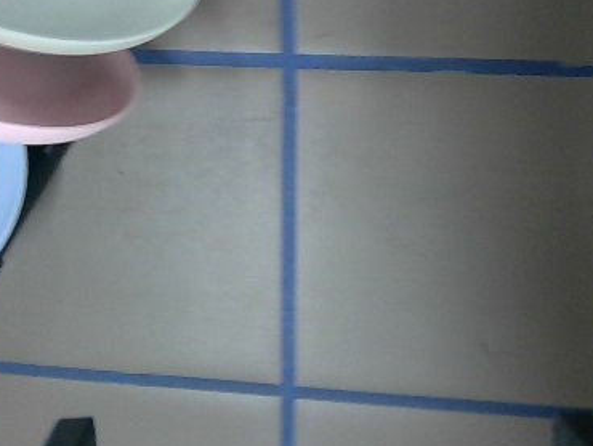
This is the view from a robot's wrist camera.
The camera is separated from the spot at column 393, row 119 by 497 mm.
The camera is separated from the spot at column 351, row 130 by 501 mm.
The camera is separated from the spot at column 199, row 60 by 494 mm.
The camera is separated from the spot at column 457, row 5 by 473 mm.
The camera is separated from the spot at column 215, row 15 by 485 mm.
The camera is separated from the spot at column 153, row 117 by 509 mm.
